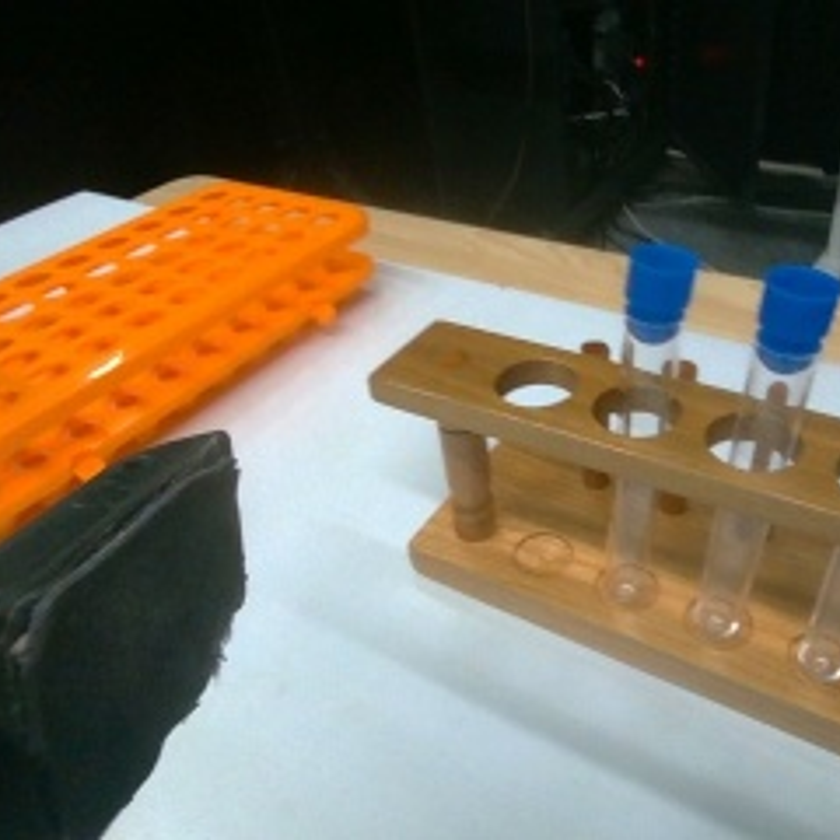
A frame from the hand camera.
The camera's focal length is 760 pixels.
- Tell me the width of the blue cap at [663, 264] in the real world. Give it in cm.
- 1.4 cm
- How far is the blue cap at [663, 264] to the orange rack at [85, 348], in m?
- 0.261 m
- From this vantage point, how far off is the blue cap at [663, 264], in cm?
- 17.1 cm
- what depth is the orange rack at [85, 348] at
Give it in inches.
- 12.5 in
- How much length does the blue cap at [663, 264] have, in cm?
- 2.2 cm
